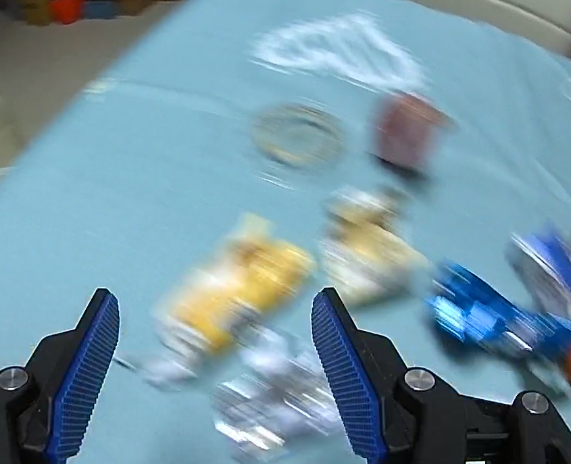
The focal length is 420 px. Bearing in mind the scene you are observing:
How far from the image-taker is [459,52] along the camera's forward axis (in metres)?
0.402

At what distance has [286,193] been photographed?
0.280 metres

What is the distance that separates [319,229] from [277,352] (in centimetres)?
8.4

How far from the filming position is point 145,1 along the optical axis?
1933mm

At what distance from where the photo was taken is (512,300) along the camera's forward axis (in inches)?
9.47

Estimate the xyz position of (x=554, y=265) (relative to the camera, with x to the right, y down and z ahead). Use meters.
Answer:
(0.177, 0.025, 0.231)

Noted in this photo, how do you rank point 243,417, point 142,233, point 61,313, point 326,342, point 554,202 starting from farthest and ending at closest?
point 554,202
point 142,233
point 61,313
point 243,417
point 326,342

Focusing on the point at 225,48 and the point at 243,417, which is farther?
the point at 225,48

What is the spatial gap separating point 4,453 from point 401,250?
21.0 cm

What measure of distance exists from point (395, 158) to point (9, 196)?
0.949ft

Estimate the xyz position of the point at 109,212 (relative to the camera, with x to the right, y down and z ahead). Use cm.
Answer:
(-11.9, -1.2, 26.4)

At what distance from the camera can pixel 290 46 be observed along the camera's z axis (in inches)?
15.16

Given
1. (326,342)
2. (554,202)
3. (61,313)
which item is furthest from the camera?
(554,202)

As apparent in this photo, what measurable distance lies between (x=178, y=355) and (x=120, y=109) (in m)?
0.226

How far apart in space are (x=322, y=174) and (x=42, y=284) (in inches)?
7.97

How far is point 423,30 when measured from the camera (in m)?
0.424

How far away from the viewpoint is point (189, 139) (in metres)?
0.306

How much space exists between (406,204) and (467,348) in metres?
0.107

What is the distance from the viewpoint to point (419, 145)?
0.262 m

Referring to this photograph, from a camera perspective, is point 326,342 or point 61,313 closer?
point 326,342

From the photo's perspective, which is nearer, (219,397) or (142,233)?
(219,397)

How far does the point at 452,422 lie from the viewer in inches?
2.80

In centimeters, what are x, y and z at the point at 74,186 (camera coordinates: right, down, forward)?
(-15.3, -3.2, 27.5)
